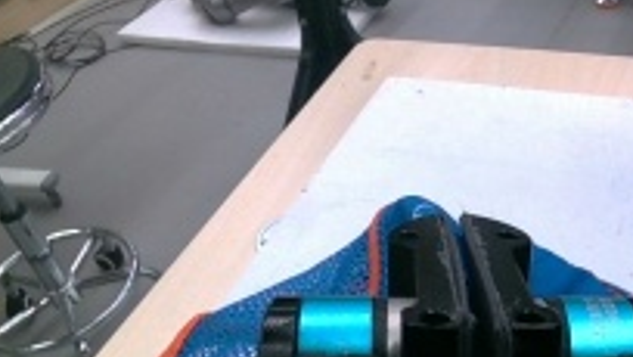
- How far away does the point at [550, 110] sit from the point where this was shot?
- 62.2 centimetres
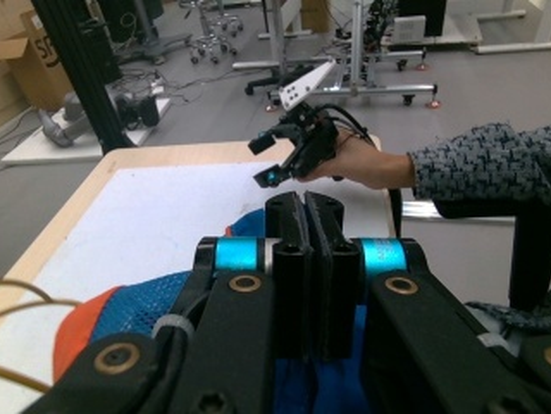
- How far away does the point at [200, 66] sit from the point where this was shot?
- 300.6 centimetres
